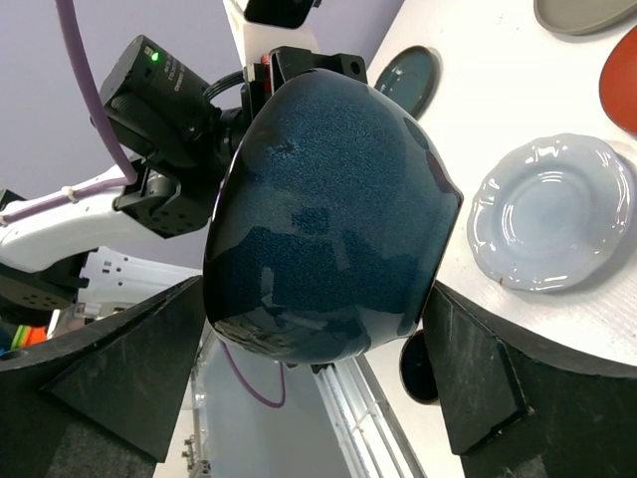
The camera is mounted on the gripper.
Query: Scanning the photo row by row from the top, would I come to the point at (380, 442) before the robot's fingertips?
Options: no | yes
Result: no
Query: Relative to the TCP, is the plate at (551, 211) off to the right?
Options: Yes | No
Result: Yes
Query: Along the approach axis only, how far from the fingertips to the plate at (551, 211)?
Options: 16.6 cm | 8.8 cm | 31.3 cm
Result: 16.6 cm
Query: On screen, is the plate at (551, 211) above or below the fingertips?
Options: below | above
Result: above
